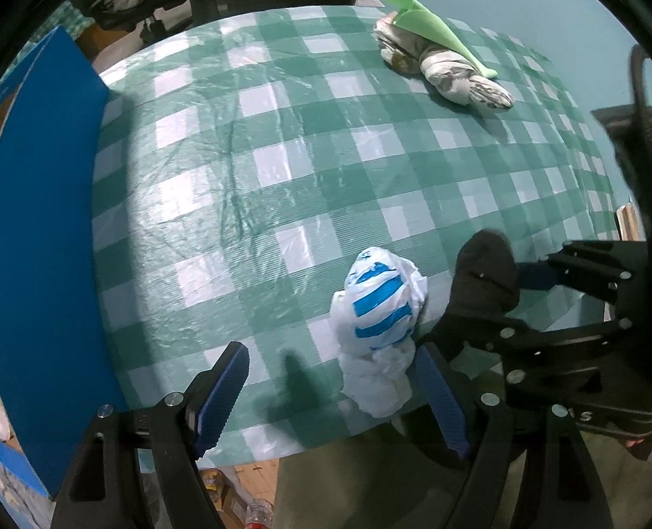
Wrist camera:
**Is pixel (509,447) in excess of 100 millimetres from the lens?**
no

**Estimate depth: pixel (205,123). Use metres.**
That's 0.160 metres.

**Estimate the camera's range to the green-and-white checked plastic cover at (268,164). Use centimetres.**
Somewhere near 16.3 centimetres.

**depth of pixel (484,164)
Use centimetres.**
It's 18.6 centimetres away.

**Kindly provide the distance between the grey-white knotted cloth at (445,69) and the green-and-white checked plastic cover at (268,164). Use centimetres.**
The distance is about 15.7 centimetres.

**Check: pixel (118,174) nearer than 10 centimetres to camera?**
no

